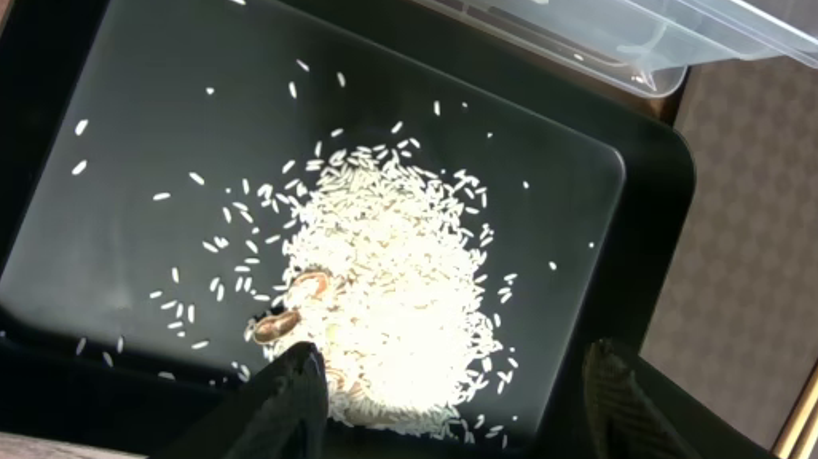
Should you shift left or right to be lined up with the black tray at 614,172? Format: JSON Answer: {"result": "right"}
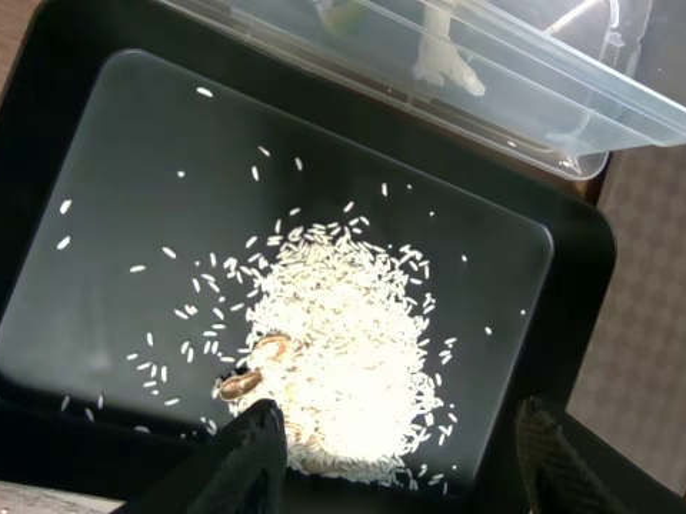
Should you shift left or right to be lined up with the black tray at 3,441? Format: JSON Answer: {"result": "left"}
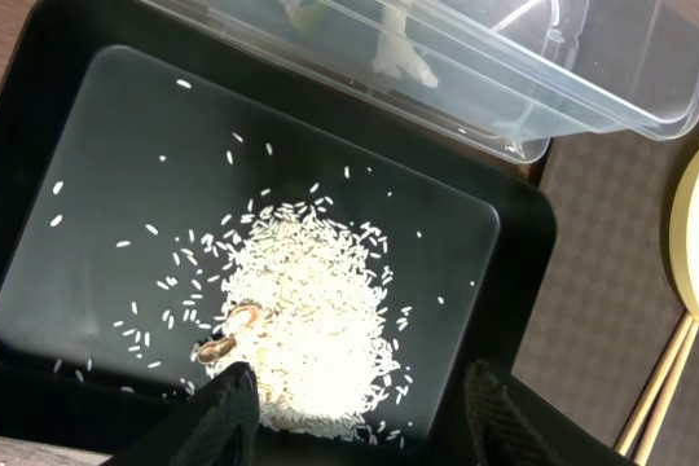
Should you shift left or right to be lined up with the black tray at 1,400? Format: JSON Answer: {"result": "left"}
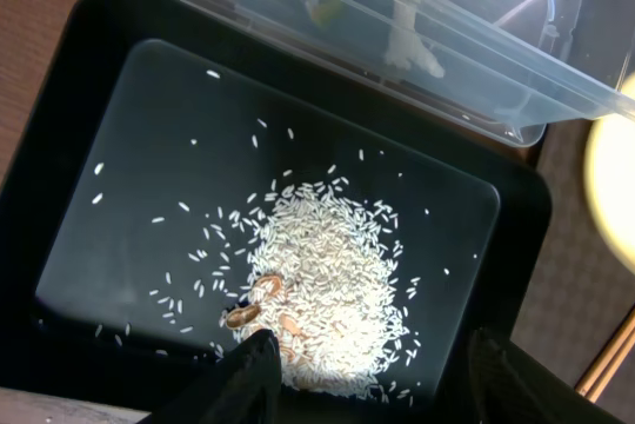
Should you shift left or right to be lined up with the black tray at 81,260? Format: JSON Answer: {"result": "left"}
